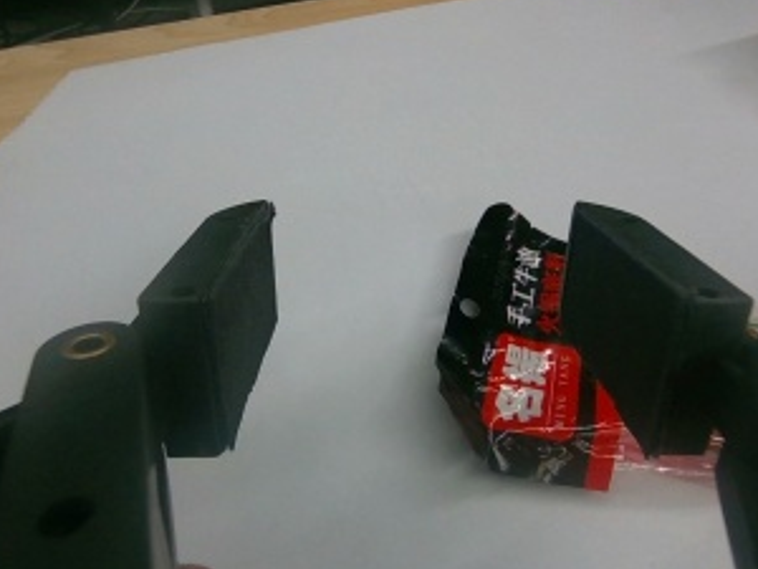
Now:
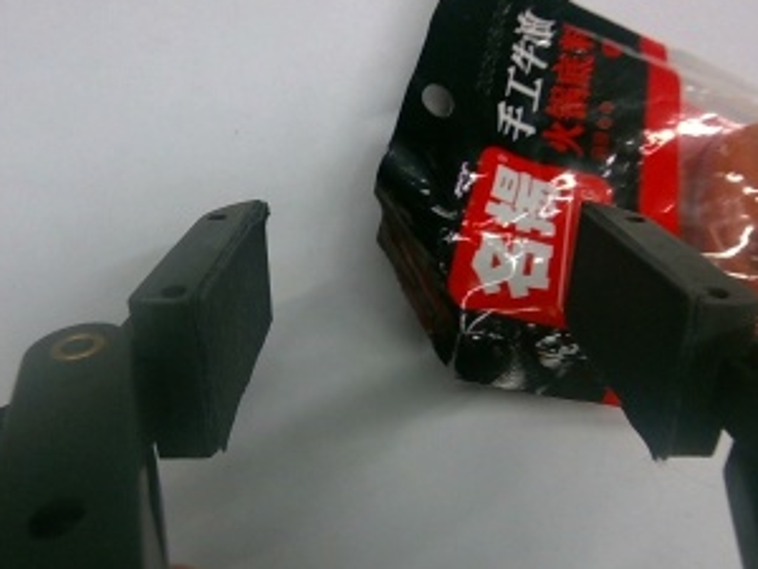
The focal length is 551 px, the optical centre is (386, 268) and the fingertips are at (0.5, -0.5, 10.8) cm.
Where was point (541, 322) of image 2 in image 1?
[539, 435]
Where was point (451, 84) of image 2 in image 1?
[476, 297]
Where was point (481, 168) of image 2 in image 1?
[498, 346]
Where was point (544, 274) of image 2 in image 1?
[539, 407]
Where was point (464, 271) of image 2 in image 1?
[491, 407]
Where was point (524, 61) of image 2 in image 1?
[522, 278]
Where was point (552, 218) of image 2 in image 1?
[543, 374]
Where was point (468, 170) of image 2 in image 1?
[490, 348]
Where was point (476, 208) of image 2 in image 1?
[496, 370]
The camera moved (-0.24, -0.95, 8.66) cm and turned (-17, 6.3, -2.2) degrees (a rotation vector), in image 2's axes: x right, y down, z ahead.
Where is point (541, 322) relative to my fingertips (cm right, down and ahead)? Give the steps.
In image 1: (539, 435)
Lens distortion: small
Without the rotation = (539, 435) rotated by (17, -6.3, 2.2) degrees = (467, 269)
Disparity in x = 467 - 541 = -74 px
Pixels from centre = 467 - 386 = 81 px
Depth = (focal length * move right - pixels from centre * move ahead) / disparity = (551 * (-0.24) - 81 * 8.66) / (-74) = (-132.24 - 701.46) / (-74) = -833.7 / (-74) = 11.3 cm
Right of the camera = (x - centre x) * depth / focal length = (541 - 386) * 11.3 / 551 = 3.2 cm
Down from the camera = (y - centre y) * depth / focal length = (322 - 268) * 11.3 / 551 = 1.1 cm
From the fingertips = (right, down, depth) - fingertips = (3.2, 1.1, 11.3) - (0.5, -0.5, 10.8) = (2.7, 1.6, 0.5) cm
Between the fingers? maybe
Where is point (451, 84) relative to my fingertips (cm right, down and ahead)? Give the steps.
In image 1: (476, 297)
Lens distortion: small
Without the rotation = (476, 297) rotated by (17, -6.3, 2.2) degrees = (418, 134)
Disparity in y = 134 - 84 = 50 px
Pixels from centre = 134 - 268 = -134 px
Depth = (focal length * move down - pixels from centre * move ahead) / disparity = (551 * (-0.95) - (-134) * 8.66) / 50 = (-523.45 - (-1160.44)) / 50 = 636.99 / 50 = 12.7 cm
Right of the camera = (x - centre x) * depth / focal length = (451 - 386) * 12.7 / 551 = 1.5 cm
Down from the camera = (y - centre y) * depth / focal length = (84 - 268) * 12.7 / 551 = -4.2 cm
From the fingertips = (right, down, depth) - fingertips = (1.5, -4.2, 12.7) - (0.5, -0.5, 10.8) = (1.0, -3.7, 1.9) cm
Between the fingers? no
